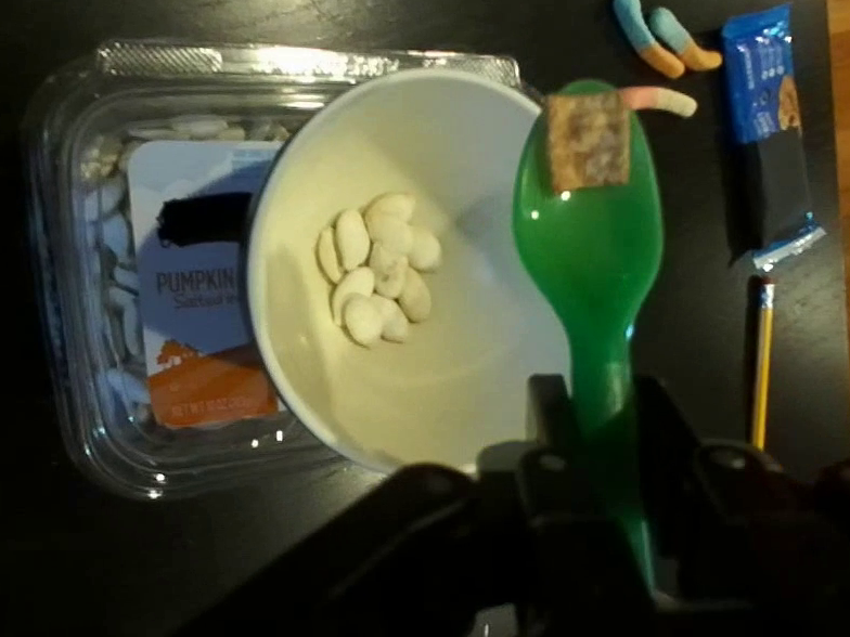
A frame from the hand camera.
Hey, how wide's the brown cereal square at [588, 141]? [mm]

17 millimeters.

Which one's nearer, the green spoon at [584, 242] or the white bowl at [451, 399]?

The green spoon.

What's the as-the-crow-flies distance from the white bowl at [451, 399] to the brown cereal square at [588, 141]? [mm]

125 millimeters.

